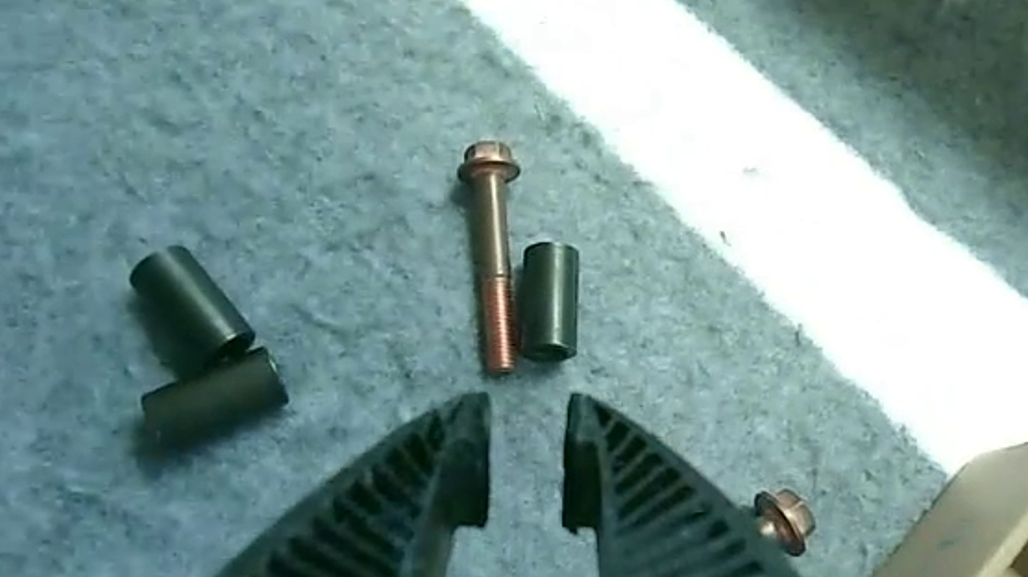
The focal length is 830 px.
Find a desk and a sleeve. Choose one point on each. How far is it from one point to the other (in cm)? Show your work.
Desk: pixel (165, 37), depth ≈ 27.6 cm
Sleeve: pixel (548, 304), depth ≈ 25.3 cm
Difference in the image plane ≈ 15.3 cm
Depth difference = 27.6 - 25.3 = 2.3 cm
Distance = sqrt(difference in the image plane^2 + depth difference^2) = sqrt(15.3^2 + 2.3^2) = 15.5 cm
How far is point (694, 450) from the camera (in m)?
0.261
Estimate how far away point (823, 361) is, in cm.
28.4
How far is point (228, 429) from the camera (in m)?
0.234
